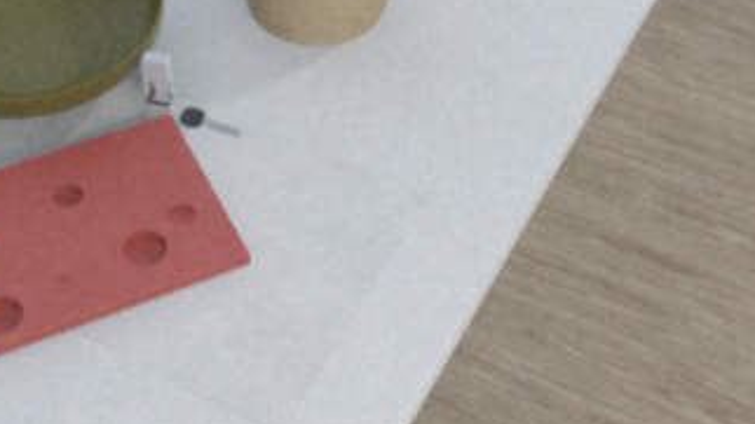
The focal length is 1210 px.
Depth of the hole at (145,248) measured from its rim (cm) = 1.0
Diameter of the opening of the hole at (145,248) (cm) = 3.2
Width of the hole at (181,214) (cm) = 2.1
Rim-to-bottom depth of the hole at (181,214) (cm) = 0.7
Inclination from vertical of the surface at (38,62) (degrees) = 90
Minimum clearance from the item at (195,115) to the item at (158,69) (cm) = 0.6
